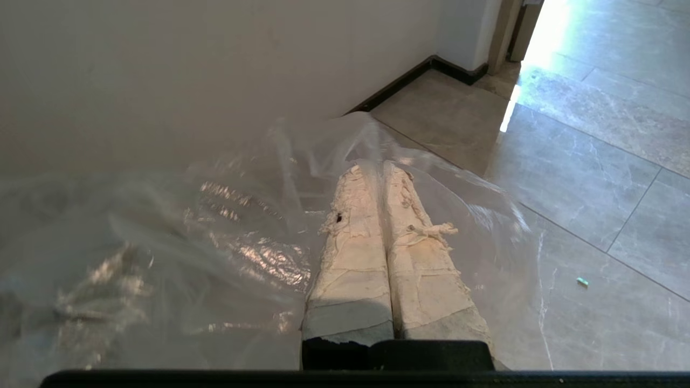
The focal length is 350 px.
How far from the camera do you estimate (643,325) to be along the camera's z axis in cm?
71.6

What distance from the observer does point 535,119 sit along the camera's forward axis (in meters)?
1.136

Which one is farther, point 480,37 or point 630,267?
point 480,37

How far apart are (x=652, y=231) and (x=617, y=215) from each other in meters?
0.079

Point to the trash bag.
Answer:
[215,237]

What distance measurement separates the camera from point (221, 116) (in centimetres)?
81.6

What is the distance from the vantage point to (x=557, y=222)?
2.886 ft

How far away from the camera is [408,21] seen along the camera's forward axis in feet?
3.664

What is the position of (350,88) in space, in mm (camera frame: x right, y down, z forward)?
(18, -344, 1096)

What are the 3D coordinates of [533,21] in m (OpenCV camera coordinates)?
(0.665, -0.619, 1.205)

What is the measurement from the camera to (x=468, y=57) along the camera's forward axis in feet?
4.082

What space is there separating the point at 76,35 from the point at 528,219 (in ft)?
3.321

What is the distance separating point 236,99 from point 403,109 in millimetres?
621

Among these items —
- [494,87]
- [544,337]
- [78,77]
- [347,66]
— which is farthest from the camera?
[494,87]

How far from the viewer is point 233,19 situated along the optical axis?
0.710 meters

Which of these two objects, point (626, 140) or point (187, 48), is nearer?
point (187, 48)

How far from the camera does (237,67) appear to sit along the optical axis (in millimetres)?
776

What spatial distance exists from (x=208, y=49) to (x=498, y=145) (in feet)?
2.799
